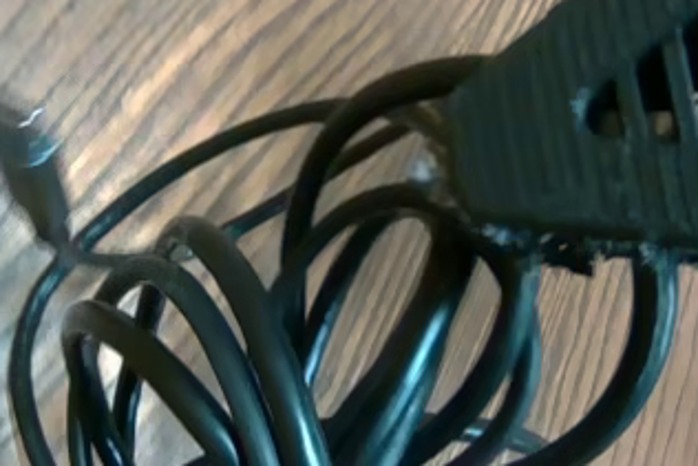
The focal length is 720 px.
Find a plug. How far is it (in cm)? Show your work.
Position in the image: (27, 146)
Edge pixels: (8, 100), (61, 247)
Apparent size = sqrt((61 - 8)^2 + (247 - 100)^2) = 156 px
True size: about 3.7 cm
Distance = focal length * true size / apparent size = 720 * 3.7 / 156 = 17.1 cm
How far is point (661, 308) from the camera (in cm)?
9.1
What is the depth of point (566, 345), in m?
0.263
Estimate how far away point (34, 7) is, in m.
0.178
